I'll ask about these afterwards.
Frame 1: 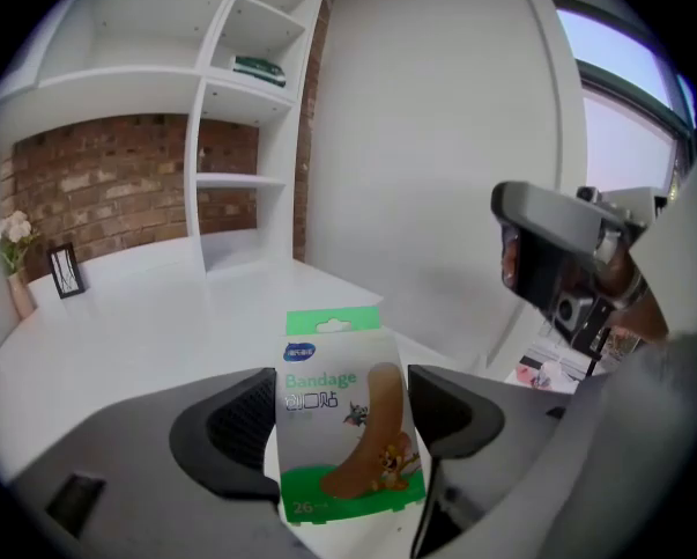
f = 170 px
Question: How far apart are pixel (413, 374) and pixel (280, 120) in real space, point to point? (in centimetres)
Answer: 72.8

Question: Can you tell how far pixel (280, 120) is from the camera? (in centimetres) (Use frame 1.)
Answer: 43.9

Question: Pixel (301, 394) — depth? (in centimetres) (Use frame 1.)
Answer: 7.4

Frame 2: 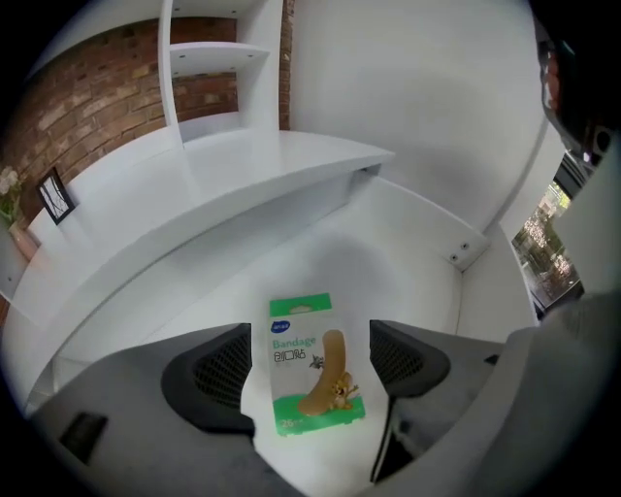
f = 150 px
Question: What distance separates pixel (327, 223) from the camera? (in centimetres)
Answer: 29.5

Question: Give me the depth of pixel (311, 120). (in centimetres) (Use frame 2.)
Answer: 59.9

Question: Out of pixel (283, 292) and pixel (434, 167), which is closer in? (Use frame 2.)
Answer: pixel (283, 292)

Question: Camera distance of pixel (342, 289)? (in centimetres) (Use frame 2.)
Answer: 19.7

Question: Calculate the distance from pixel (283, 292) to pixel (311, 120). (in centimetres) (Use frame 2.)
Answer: 80.8

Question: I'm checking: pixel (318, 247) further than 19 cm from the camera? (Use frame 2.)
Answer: Yes

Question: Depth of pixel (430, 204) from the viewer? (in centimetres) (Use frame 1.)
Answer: 56.8

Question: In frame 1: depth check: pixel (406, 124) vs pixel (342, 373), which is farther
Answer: pixel (406, 124)

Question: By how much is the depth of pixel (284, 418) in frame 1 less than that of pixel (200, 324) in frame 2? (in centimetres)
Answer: 8.6

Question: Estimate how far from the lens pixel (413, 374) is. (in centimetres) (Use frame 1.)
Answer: 8.0

